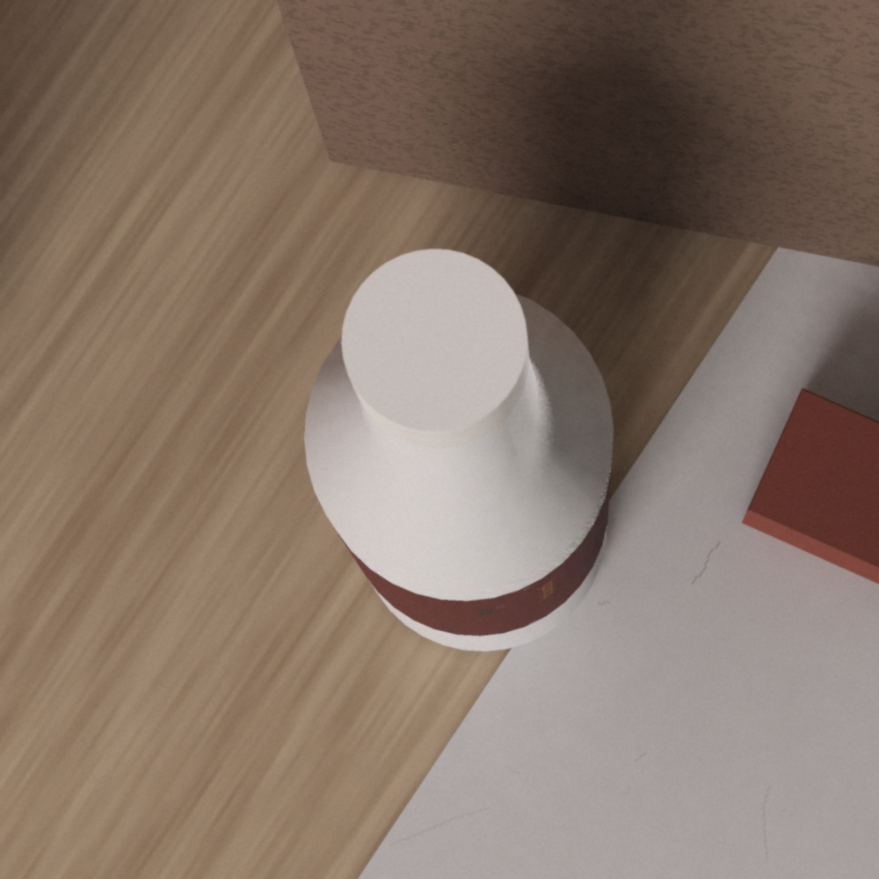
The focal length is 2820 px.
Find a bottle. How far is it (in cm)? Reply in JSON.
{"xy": [462, 452], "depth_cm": 47.9}
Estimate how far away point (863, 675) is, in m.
0.67
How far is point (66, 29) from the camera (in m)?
0.71
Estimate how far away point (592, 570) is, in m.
0.65
